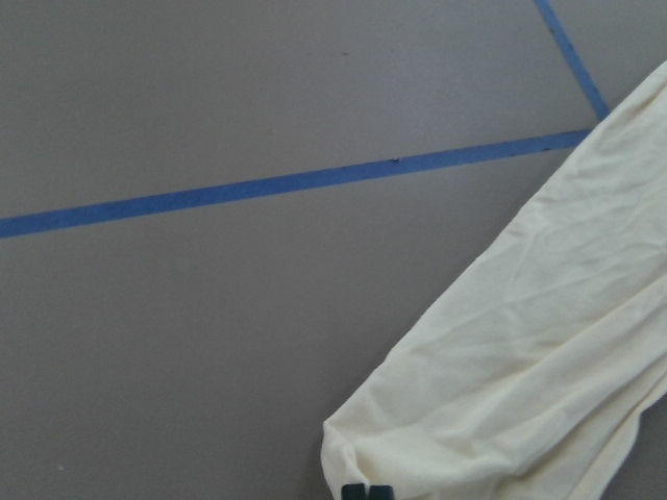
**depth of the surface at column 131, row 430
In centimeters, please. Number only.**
18.9

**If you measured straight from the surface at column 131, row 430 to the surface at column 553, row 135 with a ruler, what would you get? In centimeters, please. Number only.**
26.0

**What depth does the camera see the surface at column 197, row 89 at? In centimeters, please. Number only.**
26.1

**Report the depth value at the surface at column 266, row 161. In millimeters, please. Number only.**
247

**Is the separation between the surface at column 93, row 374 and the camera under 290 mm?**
yes

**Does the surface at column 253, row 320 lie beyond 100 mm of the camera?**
yes

